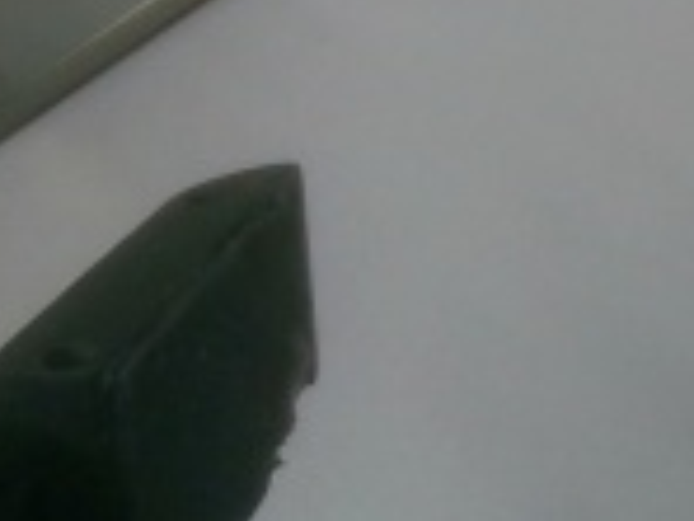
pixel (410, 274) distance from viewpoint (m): 0.228
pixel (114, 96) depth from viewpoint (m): 0.283
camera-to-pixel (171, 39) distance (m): 0.289
